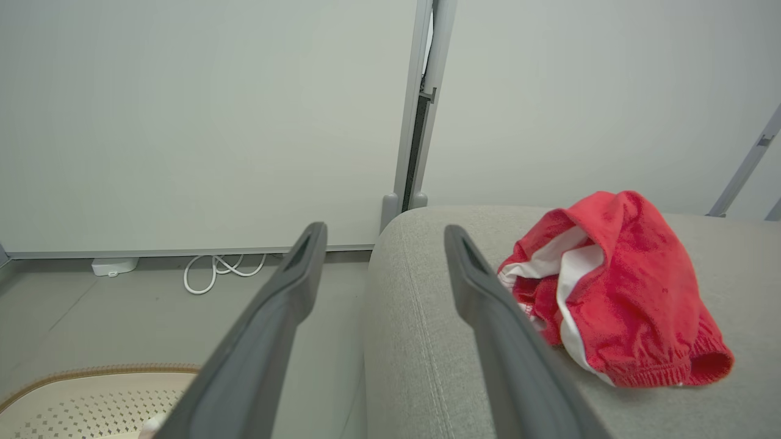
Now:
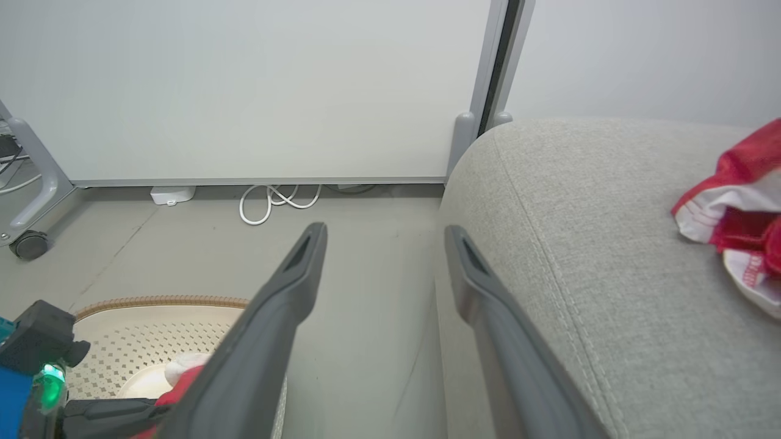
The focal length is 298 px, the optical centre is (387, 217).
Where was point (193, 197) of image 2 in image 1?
[135, 268]
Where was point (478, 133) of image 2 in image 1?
[402, 208]
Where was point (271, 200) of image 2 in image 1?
[216, 269]
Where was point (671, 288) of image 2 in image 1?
hidden
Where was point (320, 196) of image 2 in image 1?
[264, 264]
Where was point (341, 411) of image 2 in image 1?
out of view
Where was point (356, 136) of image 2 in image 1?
[299, 211]
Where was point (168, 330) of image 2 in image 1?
[113, 399]
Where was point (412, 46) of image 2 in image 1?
[344, 144]
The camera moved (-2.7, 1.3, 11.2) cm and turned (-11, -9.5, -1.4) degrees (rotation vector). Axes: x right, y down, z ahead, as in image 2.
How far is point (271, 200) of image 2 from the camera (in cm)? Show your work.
In image 1: (216, 269)
Lens distortion: small
Without the rotation = (216, 269) rotated by (11, 9.5, 1.4) degrees = (278, 206)
Shift in x = 278 − 271 = 7 px, too small to triangulate
Depth by eye ≈ 75.0 cm
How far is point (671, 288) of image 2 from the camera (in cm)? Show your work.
In image 1: hidden, so can't triangulate
Depth by eye ≈ 15.7 cm
